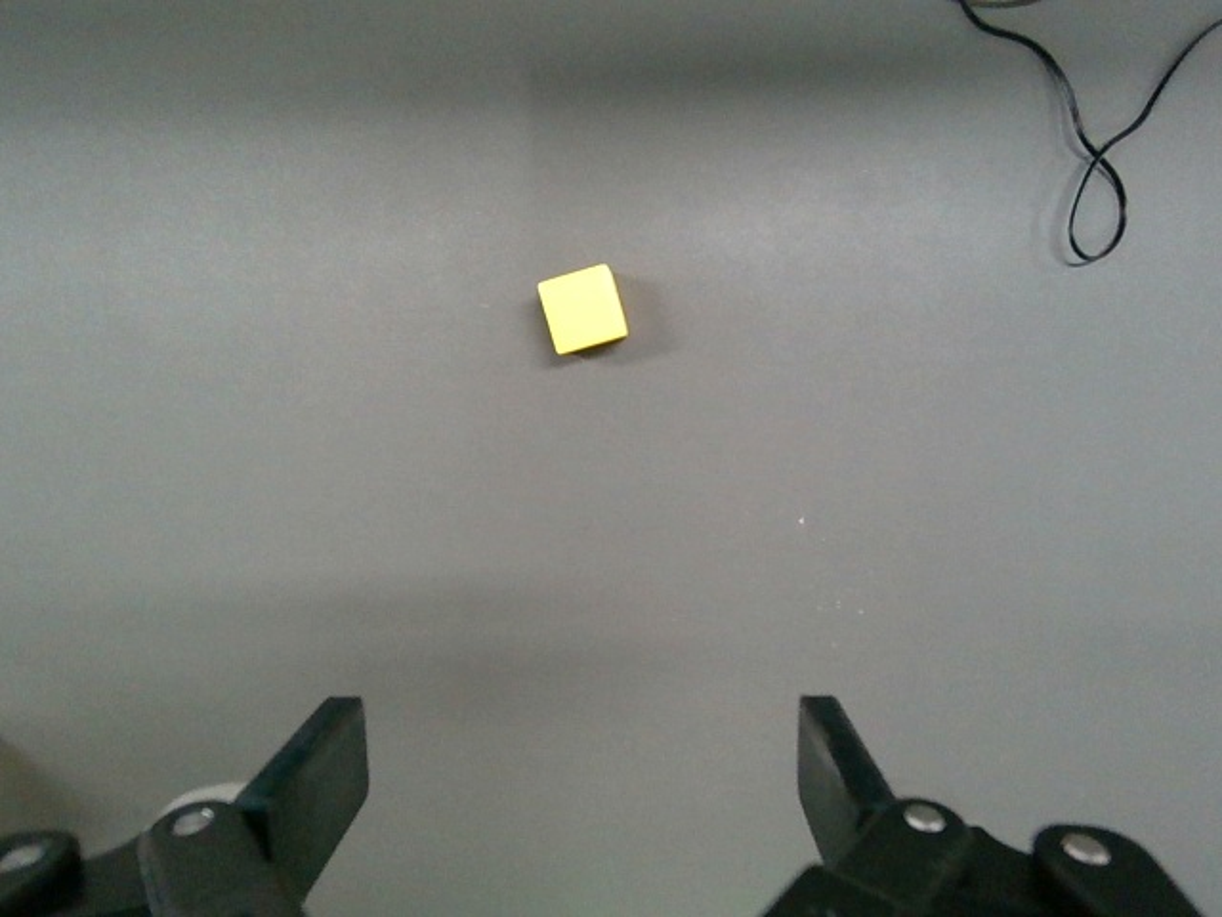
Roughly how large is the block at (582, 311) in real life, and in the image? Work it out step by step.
True size: about 5.5 cm
Opposite edges: (571, 271), (594, 350)
Size in pixels = sqrt((594 - 571)^2 + (350 - 271)^2) = 82 px
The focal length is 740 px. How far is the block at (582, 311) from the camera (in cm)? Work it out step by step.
Depth = focal length * true size / size in pixels = 740 * 5.5 / 82 = 49.6 cm
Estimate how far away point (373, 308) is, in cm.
55.5
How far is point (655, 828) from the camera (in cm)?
60.7
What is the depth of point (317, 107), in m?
0.537
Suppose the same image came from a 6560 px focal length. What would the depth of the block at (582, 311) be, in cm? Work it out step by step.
Depth = focal length * true size / size in pixels = 6560 * 5.5 / 82 = 440.0 cm
